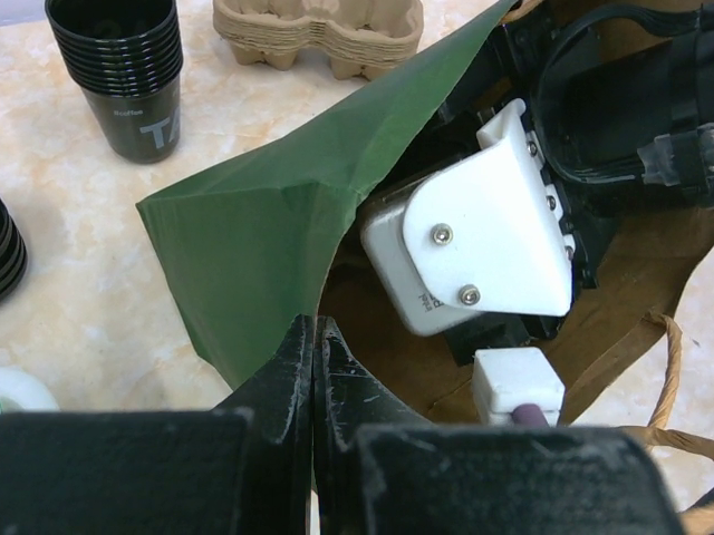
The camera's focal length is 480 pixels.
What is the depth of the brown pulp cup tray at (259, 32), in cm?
48.2
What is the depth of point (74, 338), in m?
0.357
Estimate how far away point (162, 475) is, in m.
0.031
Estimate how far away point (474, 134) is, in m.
0.165
